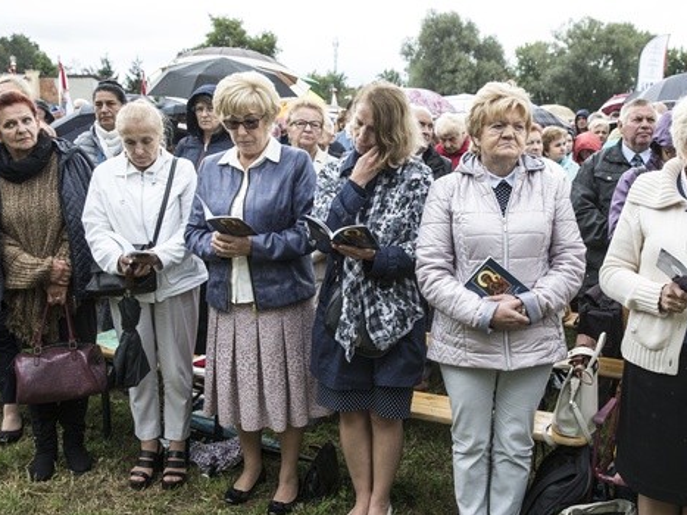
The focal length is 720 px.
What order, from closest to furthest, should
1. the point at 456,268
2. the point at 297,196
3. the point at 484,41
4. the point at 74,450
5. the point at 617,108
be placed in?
the point at 456,268, the point at 297,196, the point at 74,450, the point at 617,108, the point at 484,41

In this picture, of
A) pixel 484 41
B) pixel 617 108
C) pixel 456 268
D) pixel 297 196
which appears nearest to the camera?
pixel 456 268

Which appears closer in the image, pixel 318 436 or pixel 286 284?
pixel 286 284

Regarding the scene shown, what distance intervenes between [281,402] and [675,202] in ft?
6.77

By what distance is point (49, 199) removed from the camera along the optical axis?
13.8 ft

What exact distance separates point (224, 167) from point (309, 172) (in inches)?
17.2

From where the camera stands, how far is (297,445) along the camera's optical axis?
3.79m

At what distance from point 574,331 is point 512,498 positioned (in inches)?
150

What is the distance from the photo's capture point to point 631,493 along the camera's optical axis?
3212 millimetres

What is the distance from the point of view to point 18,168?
4130 millimetres

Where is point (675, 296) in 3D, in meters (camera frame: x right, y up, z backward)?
(1.14, -0.13, -2.39)

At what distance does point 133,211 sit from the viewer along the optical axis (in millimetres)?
3942

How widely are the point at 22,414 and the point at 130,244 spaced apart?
202cm

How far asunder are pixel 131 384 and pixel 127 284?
520 millimetres

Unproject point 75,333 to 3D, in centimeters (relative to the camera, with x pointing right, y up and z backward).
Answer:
(-154, -44, -433)

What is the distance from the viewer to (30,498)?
406cm

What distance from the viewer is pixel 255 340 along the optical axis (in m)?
3.60

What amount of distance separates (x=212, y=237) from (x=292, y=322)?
569mm

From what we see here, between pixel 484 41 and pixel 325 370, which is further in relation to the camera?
pixel 484 41

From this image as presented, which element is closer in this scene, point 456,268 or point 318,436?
point 456,268

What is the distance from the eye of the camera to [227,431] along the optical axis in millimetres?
4619

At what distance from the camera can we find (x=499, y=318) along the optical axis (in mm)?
2793

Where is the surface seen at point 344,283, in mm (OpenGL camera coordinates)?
(9, -114, -3223)
